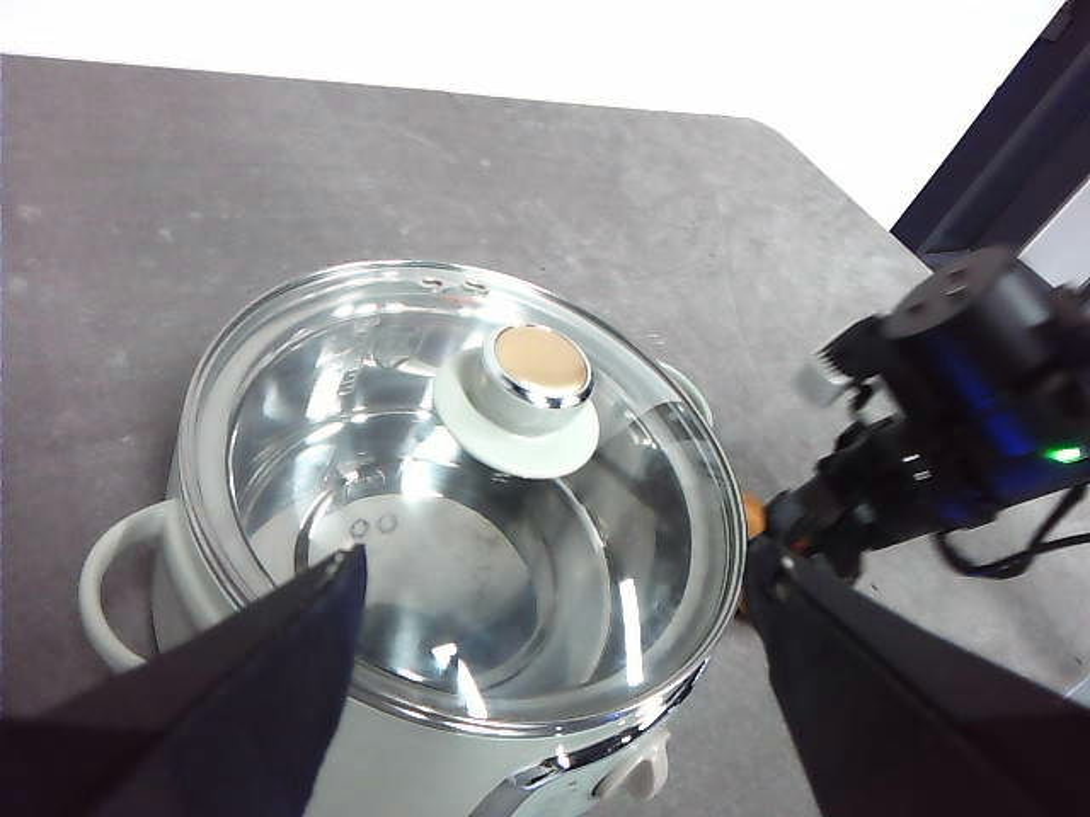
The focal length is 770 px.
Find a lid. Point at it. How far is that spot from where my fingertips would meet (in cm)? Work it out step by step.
Where the fingertips would meet: pixel (557, 565), depth ≈ 13.3 cm
Lid: pixel (547, 596), depth ≈ 41.8 cm
Ahead = object depth − fingertip depth = 41.8 − 13.3 = 28.5 cm
Right of the fingertips ≈ -0.5 cm
Down from the fingertips ≈ 7.4 cm
Straight-line distance = √(ahead² + right² + down²) = √(28.5² + (-0.5)² + 7.4²) = 29.4 cm
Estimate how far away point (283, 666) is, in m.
0.098
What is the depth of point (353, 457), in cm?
40.4
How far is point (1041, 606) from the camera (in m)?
0.627
